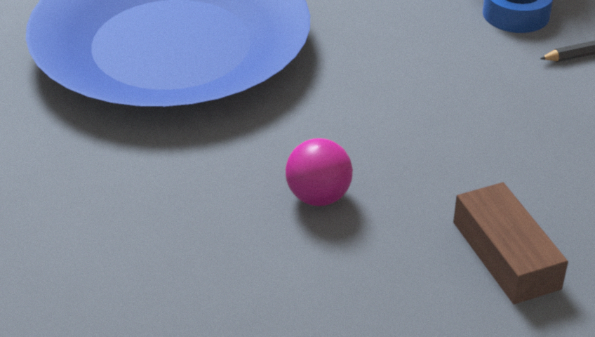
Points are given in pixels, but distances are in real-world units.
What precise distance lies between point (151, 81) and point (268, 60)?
0.080 meters

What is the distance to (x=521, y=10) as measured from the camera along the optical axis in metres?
0.787

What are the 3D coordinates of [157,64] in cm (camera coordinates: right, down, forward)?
(-9.7, -7.2, 76.4)

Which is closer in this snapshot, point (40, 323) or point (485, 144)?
point (40, 323)

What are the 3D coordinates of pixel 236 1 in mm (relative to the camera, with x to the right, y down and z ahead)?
(-45, -124, 818)

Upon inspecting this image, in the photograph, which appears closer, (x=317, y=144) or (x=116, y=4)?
(x=317, y=144)

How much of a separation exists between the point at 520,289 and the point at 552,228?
0.067 m

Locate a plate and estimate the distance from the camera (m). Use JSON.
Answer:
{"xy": [165, 46], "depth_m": 0.780}

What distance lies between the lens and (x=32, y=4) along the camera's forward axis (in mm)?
829

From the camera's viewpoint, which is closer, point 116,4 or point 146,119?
point 146,119

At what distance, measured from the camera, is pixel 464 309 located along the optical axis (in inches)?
23.51

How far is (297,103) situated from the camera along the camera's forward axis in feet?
2.415

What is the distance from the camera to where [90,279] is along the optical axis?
2.015 ft

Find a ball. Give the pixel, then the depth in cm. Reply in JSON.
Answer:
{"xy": [318, 172], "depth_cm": 63.3}

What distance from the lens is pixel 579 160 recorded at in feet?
2.268

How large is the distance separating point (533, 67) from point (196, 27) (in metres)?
0.241

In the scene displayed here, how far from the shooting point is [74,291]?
1.993 ft

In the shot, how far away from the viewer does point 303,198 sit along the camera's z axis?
2.113ft

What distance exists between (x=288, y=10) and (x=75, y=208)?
229 millimetres
